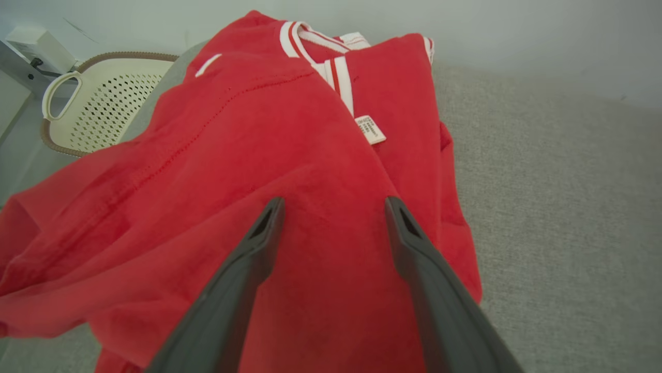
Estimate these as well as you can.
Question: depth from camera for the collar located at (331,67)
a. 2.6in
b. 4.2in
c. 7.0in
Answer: c

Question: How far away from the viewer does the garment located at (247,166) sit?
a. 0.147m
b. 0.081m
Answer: a

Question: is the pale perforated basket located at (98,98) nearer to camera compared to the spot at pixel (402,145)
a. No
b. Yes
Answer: a

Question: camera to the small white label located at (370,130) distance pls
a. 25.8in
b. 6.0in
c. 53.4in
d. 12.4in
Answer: b

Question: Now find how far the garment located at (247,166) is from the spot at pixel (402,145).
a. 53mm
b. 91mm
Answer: b

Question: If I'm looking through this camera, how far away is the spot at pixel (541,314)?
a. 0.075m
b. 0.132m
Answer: b

